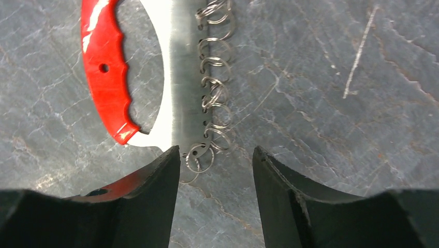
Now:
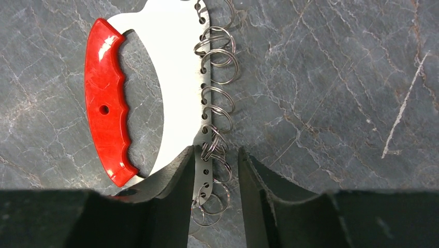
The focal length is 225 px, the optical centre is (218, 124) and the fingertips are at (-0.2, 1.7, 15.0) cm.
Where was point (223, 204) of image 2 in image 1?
[214, 151]
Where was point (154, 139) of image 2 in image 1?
[145, 92]
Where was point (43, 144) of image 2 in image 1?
[27, 104]
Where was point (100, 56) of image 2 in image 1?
[97, 12]
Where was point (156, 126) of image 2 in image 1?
[148, 79]
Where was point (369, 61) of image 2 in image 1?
[333, 13]
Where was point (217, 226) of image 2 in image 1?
[209, 171]
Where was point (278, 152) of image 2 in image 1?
[260, 98]
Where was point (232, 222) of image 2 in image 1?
[222, 166]
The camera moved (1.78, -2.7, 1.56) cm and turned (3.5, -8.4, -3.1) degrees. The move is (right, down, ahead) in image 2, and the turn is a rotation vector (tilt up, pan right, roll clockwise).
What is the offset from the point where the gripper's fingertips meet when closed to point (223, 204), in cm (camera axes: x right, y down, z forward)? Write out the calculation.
Same point in image 1: (214, 151)
Lens distortion: small
With the camera's turn undone = (214, 151) rotated by (-3.5, 8.4, 3.1) degrees = (245, 166)
Parallax in y = 166 - 204 = -38 px
Pixels from centre = 166 - 124 = 42 px
Depth = (focal length * move down - pixels from centre * move ahead) / parallax = (225 * (-2.7) - 42 * 1.56) / (-38) = (-607.5 - 65.52) / (-38) = -673.02 / (-38) = 17.7 cm
Right of the camera = (x - centre x) * depth / focal length = (223 - 218) * 17.7 / 225 = 0.4 cm
Down from the camera = (y - centre y) * depth / focal length = (204 - 124) * 17.7 / 225 = 6.3 cm
From the fingertips = (right, down, depth) - fingertips = (0.4, 6.3, 17.7) - (-0.2, 1.7, 15.0) = (0.6, 4.6, 2.7) cm
Between the fingers? no
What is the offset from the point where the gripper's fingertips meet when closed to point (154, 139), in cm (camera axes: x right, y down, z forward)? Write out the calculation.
Same point in image 1: (145, 92)
Lens distortion: small
With the camera's turn undone = (145, 92) rotated by (-3.5, 8.4, 3.1) degrees = (182, 104)
Parallax in y = 104 - 139 = -35 px
Pixels from centre = 104 - 124 = -20 px
Depth = (focal length * move down - pixels from centre * move ahead) / parallax = (225 * (-2.7) - (-20) * 1.56) / (-35) = (-607.5 - (-31.2)) / (-35) = -576.3 / (-35) = 16.5 cm
Right of the camera = (x - centre x) * depth / focal length = (154 - 218) * 16.5 / 225 = -4.7 cm
Down from the camera = (y - centre y) * depth / focal length = (139 - 124) * 16.5 / 225 = 1.1 cm
From the fingertips = (right, down, depth) - fingertips = (-4.7, 1.1, 16.5) - (-0.2, 1.7, 15.0) = (-4.5, -0.6, 1.5) cm
Between the fingers? maybe
